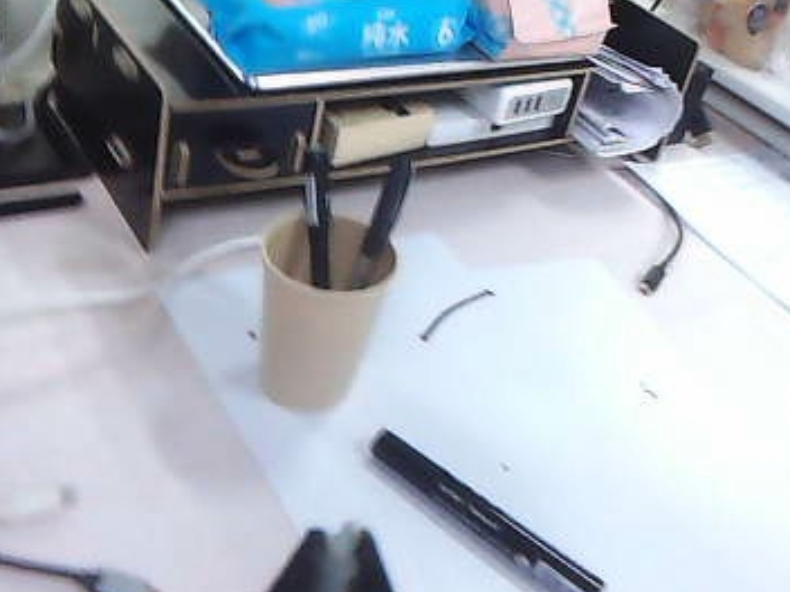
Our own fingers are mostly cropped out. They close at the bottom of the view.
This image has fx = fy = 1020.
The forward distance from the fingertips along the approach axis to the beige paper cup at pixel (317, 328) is 0.36 metres.
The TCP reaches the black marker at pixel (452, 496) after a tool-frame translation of 0.01 metres right, 0.33 metres down and 0.31 metres forward.
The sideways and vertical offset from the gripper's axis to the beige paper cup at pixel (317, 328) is 0.06 metres left and 0.26 metres down.
